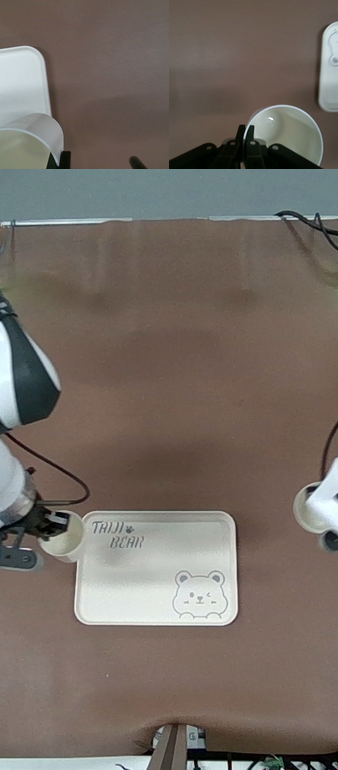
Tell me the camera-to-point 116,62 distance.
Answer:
~320 millimetres
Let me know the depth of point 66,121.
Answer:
~322 millimetres
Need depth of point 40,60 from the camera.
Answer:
~314 millimetres
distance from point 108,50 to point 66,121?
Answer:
~141 millimetres
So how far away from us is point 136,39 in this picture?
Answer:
~319 millimetres
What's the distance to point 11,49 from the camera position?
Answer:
~312 millimetres
